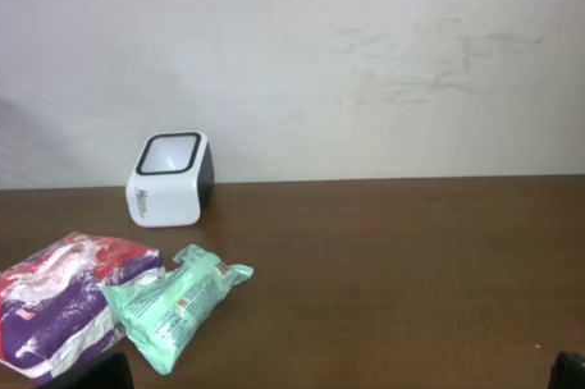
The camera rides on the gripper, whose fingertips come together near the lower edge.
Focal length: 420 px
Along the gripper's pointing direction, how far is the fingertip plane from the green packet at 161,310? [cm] 19.0 centimetres
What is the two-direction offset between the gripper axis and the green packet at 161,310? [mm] left 136 millimetres / down 125 millimetres
